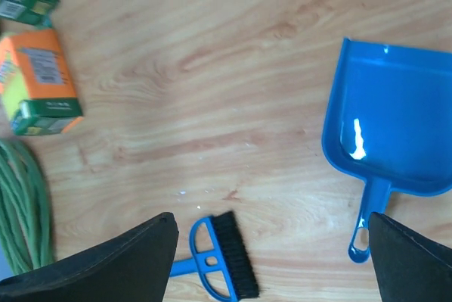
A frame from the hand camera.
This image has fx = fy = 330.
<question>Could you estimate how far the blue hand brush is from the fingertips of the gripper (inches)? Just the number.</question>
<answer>9.7</answer>
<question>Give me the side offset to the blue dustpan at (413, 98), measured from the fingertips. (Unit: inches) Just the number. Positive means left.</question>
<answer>-4.7</answer>
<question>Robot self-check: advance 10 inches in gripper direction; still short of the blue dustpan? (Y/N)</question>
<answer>N.</answer>
